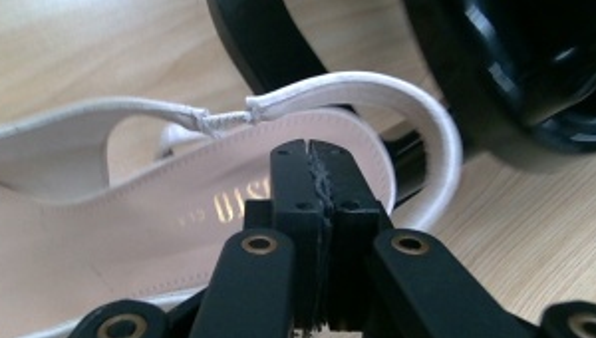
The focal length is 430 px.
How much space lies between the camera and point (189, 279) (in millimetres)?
170

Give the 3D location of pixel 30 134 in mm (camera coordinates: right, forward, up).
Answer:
(-103, 158, 13)

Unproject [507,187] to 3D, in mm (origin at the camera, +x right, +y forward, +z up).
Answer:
(121, 260, -11)

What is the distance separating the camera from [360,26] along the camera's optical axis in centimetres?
26.5

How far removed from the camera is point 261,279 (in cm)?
6.4

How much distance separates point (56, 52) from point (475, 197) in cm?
22.9

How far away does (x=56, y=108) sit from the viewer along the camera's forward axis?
0.592ft

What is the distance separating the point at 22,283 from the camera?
0.155 m

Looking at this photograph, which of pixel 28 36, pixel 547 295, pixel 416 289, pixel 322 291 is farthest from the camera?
pixel 547 295

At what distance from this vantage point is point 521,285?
238 mm

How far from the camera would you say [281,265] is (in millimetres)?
67

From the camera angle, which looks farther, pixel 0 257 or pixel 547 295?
pixel 547 295

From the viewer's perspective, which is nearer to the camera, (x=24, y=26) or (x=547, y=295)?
(x=24, y=26)

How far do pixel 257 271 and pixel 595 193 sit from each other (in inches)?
11.48

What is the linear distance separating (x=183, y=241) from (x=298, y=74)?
0.103m

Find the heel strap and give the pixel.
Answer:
(360, 86)

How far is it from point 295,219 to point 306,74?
15.3 centimetres

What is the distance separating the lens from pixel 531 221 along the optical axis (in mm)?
257
